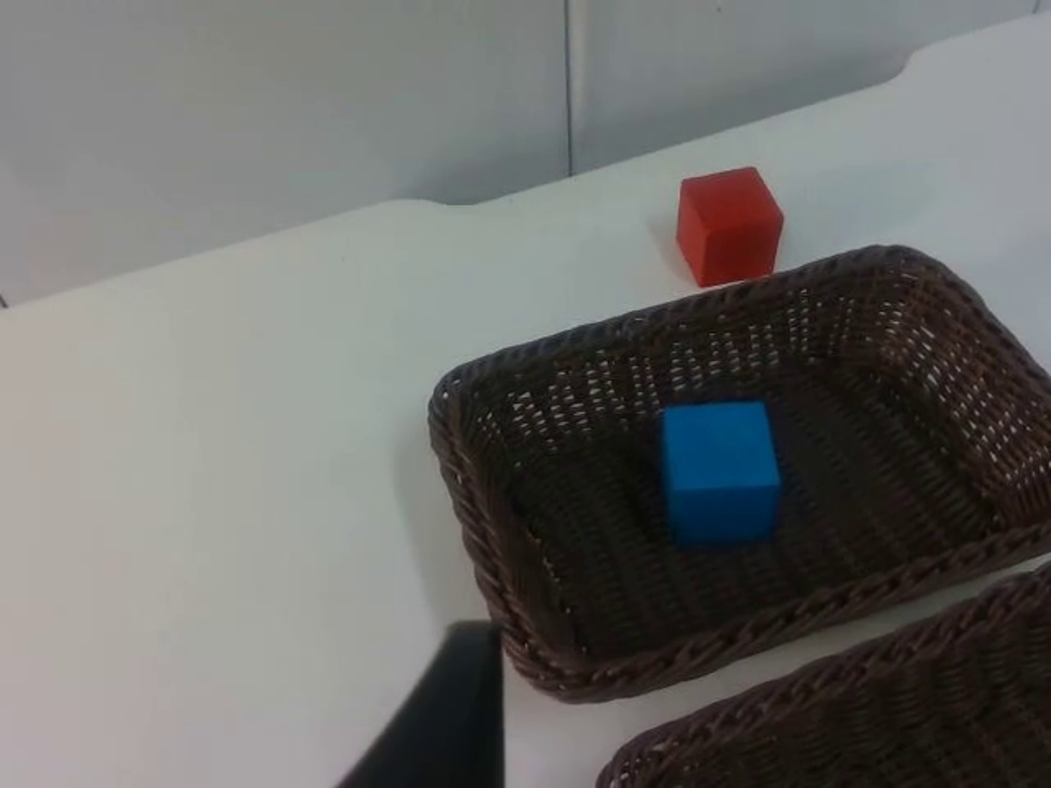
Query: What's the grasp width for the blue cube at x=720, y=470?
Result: roughly 0.054 meters
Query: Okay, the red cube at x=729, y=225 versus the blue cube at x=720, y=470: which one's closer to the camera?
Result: the blue cube
